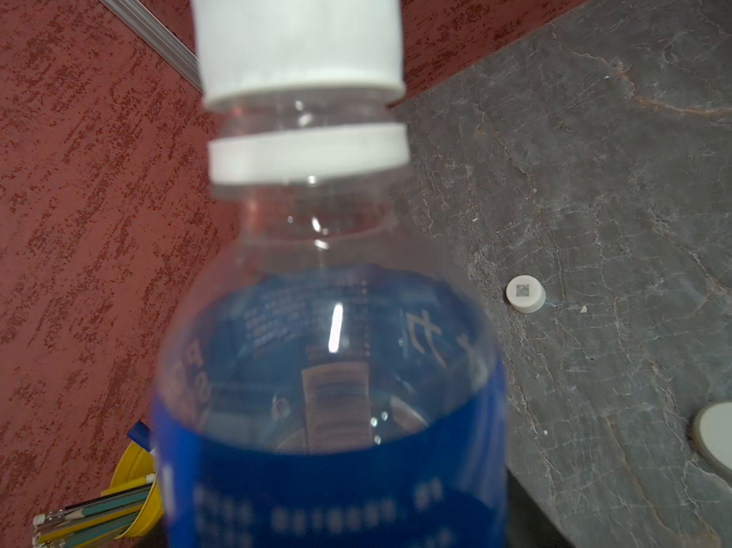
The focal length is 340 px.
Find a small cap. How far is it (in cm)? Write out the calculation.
Pixel: (525, 291)
Endpoints: (511, 304), (540, 283)
Apparent size = √((540 - 511)² + (304 - 283)²) = 36 px
Physical size ≈ 3.1 cm
Depth = focal length · physical size / apparent size = 340 · 3.1 / 36 = 29.3 cm
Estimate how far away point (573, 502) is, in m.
0.23
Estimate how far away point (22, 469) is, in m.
0.39
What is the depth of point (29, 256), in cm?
43.1
